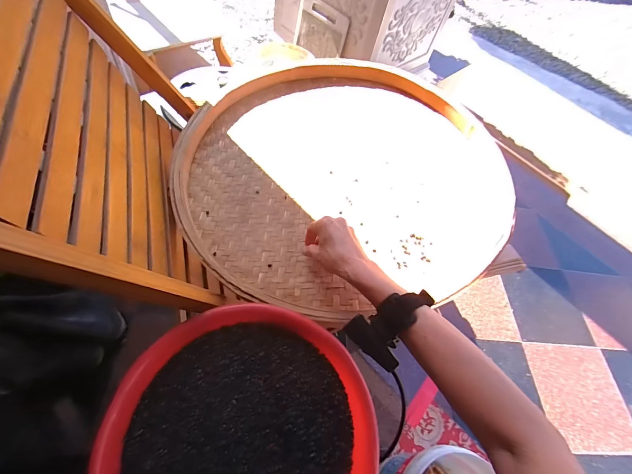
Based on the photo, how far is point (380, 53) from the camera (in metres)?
1.282

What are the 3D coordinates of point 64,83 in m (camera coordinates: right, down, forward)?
(-0.294, -0.179, 0.358)

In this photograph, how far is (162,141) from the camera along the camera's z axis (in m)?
0.566

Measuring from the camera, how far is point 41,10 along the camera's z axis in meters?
0.361

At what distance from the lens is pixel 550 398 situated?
0.977 metres

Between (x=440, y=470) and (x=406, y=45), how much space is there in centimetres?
159.9

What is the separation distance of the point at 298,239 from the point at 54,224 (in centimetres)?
30.3

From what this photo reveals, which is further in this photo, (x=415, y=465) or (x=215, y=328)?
(x=415, y=465)

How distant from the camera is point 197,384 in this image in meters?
0.369

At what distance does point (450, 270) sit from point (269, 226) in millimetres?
294

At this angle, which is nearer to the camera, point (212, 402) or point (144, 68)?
point (212, 402)

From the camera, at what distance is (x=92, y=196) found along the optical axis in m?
0.341

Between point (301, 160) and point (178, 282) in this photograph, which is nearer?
point (178, 282)

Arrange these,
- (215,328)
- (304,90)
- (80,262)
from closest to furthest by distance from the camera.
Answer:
(80,262), (215,328), (304,90)

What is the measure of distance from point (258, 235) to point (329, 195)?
0.150 m

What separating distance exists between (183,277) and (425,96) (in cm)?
60.5

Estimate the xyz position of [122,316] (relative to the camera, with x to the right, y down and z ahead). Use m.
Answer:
(-0.542, 0.222, 0.856)

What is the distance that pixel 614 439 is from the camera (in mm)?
956

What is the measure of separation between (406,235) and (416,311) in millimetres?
219

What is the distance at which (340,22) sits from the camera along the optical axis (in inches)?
50.23

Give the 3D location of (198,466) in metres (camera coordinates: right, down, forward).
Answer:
(-0.127, 0.248, 0.332)

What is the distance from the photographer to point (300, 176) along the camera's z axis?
570 mm

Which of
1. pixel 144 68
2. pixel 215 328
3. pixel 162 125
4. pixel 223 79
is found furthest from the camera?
pixel 223 79
